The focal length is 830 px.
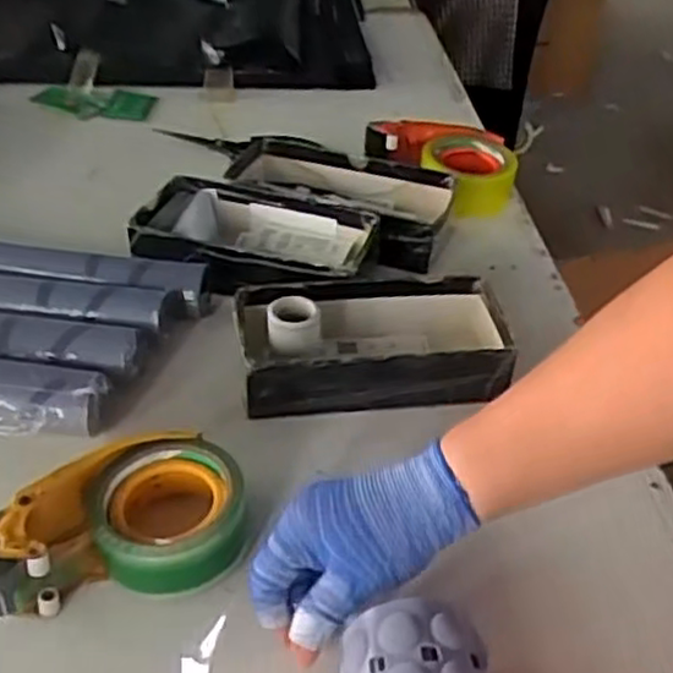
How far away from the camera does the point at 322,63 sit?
1.245 m

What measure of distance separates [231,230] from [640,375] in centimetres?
55.3

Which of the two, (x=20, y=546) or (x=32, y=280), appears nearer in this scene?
(x=20, y=546)

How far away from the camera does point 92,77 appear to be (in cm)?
118.7

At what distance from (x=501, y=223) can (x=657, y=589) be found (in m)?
0.483

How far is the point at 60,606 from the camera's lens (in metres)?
0.508

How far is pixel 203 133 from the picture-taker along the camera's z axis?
1067mm

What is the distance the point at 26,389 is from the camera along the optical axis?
60.8cm

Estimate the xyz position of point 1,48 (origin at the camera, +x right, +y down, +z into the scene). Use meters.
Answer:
(-0.477, -0.411, 1.208)

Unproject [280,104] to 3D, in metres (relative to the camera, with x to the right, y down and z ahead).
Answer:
(-0.082, -0.341, 1.228)

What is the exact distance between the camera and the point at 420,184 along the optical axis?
88.9cm

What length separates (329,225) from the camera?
0.822m

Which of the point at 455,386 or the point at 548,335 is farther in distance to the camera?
the point at 548,335

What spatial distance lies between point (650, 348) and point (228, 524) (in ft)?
0.898

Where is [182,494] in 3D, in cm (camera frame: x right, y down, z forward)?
(-10.7, 11.0, 58.2)

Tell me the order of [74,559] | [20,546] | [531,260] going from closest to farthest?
[20,546]
[74,559]
[531,260]

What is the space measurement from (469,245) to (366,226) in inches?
4.76

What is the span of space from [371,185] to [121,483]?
490 millimetres

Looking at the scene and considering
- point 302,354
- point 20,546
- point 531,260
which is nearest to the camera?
point 20,546

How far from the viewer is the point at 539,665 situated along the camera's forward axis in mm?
498

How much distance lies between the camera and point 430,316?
737 mm

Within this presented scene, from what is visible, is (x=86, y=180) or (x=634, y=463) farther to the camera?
(x=86, y=180)

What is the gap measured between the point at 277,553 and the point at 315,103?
887 millimetres
